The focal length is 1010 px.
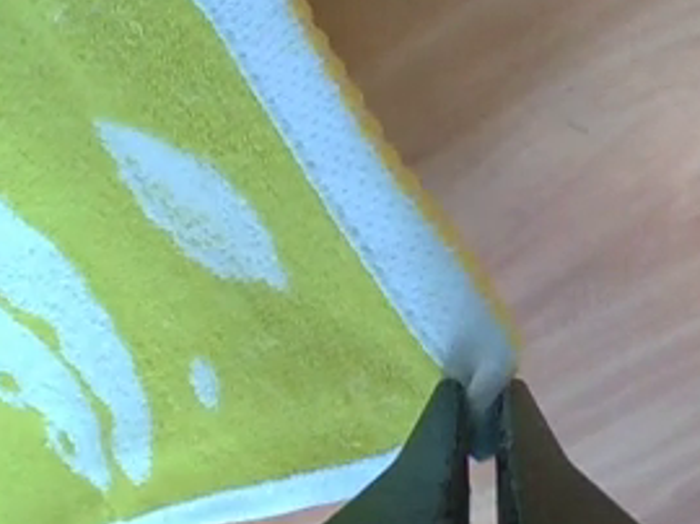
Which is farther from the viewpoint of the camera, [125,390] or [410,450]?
[125,390]

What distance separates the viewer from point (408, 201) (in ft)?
0.500

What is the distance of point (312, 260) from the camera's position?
0.183m

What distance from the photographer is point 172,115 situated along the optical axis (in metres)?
0.171

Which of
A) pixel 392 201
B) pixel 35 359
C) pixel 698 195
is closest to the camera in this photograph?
pixel 392 201

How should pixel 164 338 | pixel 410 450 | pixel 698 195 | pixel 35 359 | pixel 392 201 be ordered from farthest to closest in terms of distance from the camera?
pixel 35 359 > pixel 164 338 > pixel 698 195 > pixel 392 201 > pixel 410 450

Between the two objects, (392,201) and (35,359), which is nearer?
(392,201)

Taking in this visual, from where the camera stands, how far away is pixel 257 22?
0.152 meters

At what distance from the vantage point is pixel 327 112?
15.6 centimetres

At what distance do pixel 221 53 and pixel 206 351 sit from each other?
7.4 centimetres

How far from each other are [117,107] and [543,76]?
0.233ft

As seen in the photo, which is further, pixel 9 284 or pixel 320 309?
pixel 9 284

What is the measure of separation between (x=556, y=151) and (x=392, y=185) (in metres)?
0.037

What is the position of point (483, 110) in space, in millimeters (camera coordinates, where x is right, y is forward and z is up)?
(23, 171, 26)

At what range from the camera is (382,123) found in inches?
6.96

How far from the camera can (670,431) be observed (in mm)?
222

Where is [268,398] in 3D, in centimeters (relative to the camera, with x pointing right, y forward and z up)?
(-1.6, 21.3, -2.8)

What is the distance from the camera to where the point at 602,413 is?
0.222m

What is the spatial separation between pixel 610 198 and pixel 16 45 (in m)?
0.104

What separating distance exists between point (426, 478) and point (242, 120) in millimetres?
81

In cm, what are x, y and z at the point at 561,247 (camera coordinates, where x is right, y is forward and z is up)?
(4.1, 18.9, 0.3)

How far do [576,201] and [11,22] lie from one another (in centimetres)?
10.0

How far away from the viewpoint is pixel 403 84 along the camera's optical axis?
0.170 meters
